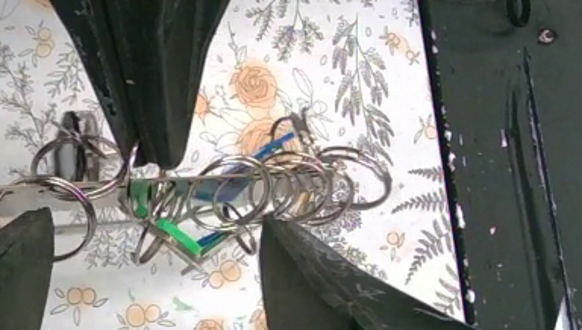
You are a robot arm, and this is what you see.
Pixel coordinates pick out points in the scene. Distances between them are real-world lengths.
The Euclidean distance from pixel (156,46) to pixel (381,180) measures thirty-one centimetres.
Subtracting the depth of pixel (156,46) from that of pixel (381,180) gives thirty centimetres.
Pixel (344,220) appears at a camera distance of forty-one centimetres.
The camera is separated from pixel (55,129) by thirty-seven centimetres.
The vector from pixel (344,220) to pixel (488,211) has a length of nine centimetres.
